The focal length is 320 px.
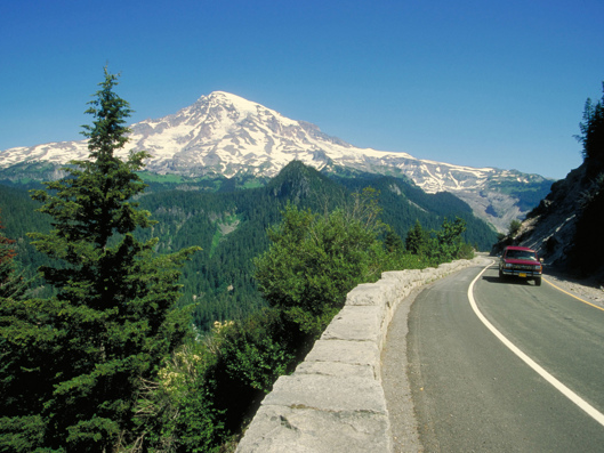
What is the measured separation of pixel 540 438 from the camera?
3403 millimetres

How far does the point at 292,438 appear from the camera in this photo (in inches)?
99.1

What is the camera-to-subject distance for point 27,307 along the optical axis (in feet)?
38.9

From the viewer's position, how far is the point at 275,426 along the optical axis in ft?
8.89

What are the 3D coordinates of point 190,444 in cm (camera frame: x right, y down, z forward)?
(-346, 674, 992)

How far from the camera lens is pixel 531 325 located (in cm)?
811

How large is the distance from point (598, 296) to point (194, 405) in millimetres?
17710

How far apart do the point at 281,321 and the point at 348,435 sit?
7.93 metres

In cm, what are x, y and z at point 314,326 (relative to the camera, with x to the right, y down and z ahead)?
(32, 261, 835)

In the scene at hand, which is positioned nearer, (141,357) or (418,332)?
(418,332)

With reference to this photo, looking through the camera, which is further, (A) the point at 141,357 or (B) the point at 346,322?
(A) the point at 141,357

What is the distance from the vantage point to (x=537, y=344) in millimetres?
6560

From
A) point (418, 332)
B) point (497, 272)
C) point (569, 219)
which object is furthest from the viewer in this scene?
point (569, 219)

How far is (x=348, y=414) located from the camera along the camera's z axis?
281 cm

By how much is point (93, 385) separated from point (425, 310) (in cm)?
1202

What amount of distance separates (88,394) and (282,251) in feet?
34.6

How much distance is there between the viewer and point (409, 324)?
813 centimetres

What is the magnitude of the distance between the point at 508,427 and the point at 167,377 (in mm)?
14442

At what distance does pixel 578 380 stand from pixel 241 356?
298 inches

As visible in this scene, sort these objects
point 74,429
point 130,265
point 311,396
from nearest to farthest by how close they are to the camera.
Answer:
1. point 311,396
2. point 74,429
3. point 130,265

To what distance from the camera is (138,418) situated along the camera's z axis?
13101mm

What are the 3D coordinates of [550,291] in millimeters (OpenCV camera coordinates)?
(11513, 3029, 15101)

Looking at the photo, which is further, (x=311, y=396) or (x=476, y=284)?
(x=476, y=284)
